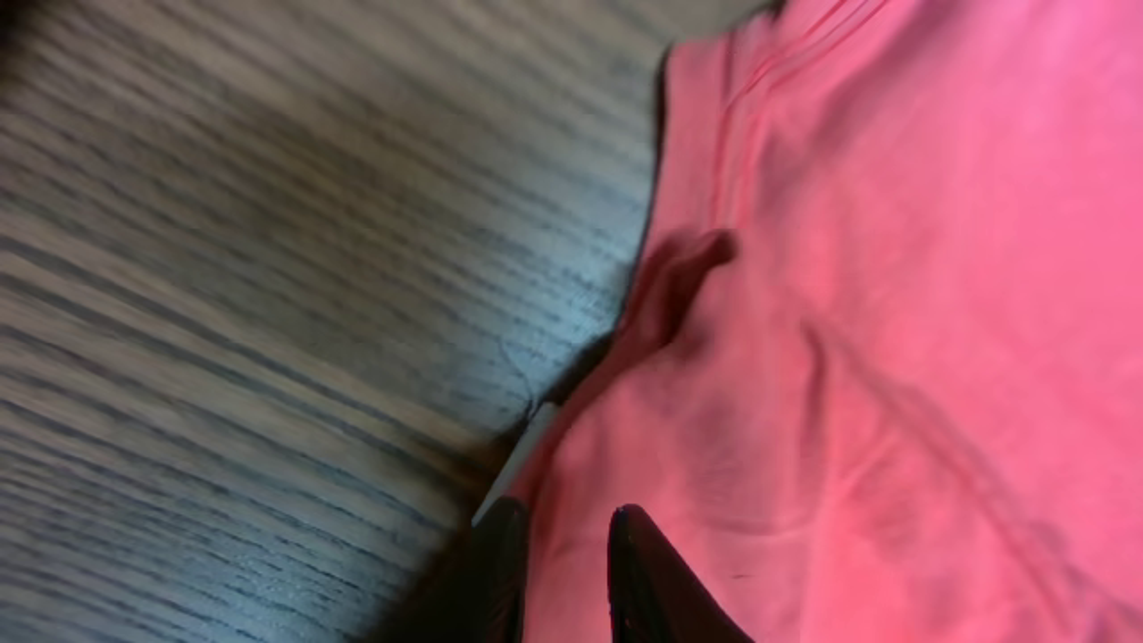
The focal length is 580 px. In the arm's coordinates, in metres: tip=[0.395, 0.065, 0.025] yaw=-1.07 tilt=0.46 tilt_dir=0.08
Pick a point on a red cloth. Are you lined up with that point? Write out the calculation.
Red cloth: pixel (854, 408)
Going straight down, the gripper lands at: (540, 472)
Error right in the image ≈ 0.078 m
Error up in the image ≈ 0.011 m
Image right, in the arm's axes = (cos(yaw), sin(yaw)) = (cos(-1.07), sin(-1.07)) = (0.480, -0.877)
Image up, in the arm's axes = (-sin(yaw), cos(yaw)) = (0.877, 0.480)
Move = error right * image right + error up * image up = 0.078 * (0.480, -0.877) + 0.011 * (0.877, 0.480) = (0.047, -0.063) m
Target = tip + move = (0.395, 0.065) + (0.047, -0.063) = (0.442, 0.002) m
Length of the move = sqrt(0.047^2 + (-0.063)^2) = 0.079 m
Lined up (within 0.02 m)? 0.079 >= 0.02, so no
